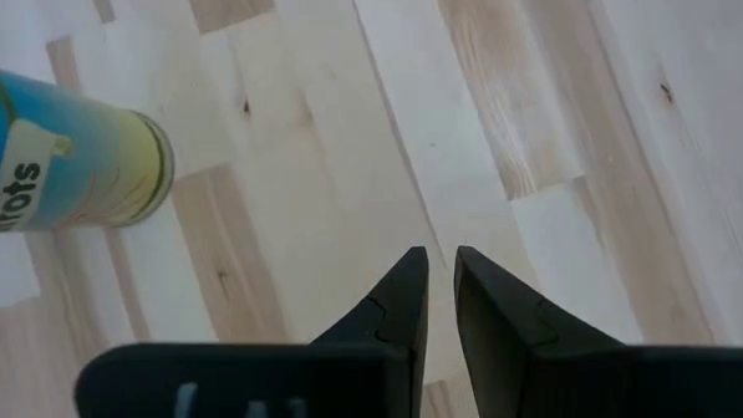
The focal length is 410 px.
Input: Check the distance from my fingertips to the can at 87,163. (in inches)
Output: 6.3 inches
